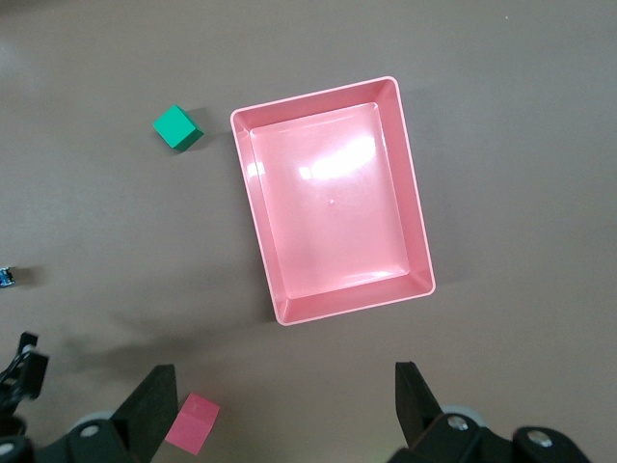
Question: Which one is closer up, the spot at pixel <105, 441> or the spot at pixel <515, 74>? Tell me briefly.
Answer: Pretty sure it's the spot at pixel <105, 441>.

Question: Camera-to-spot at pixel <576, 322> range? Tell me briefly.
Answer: It's 65.7 cm away.

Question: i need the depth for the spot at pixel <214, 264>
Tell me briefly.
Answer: Somewhere near 64.5 cm.

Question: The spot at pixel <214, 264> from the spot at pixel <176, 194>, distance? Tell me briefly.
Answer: Roughly 13.6 cm.

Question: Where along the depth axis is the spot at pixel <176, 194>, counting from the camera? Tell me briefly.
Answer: I'd say 63.2 cm.

